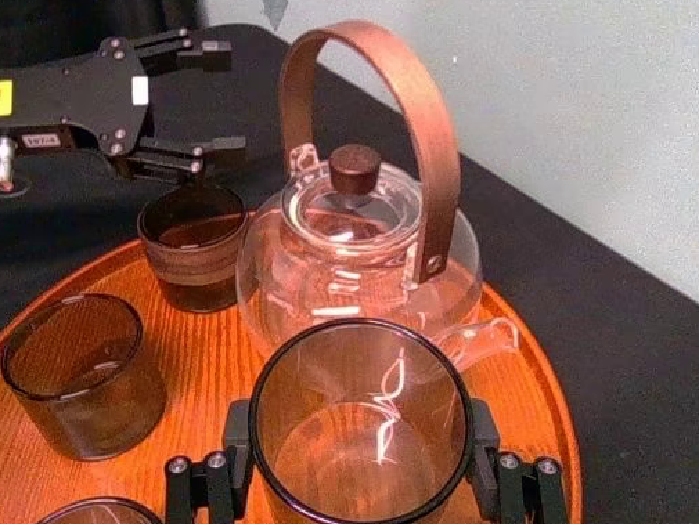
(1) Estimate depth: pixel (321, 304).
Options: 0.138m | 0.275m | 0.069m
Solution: 0.275m
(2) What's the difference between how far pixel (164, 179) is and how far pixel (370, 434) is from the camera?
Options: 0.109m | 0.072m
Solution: 0.109m
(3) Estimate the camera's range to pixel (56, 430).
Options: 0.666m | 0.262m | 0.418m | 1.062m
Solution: 0.262m
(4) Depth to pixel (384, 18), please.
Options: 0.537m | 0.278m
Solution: 0.537m
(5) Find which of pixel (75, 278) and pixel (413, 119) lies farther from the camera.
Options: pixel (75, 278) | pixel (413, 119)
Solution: pixel (75, 278)
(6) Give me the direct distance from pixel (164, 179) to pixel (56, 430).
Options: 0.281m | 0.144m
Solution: 0.144m
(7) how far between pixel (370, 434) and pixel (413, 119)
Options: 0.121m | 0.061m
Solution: 0.121m
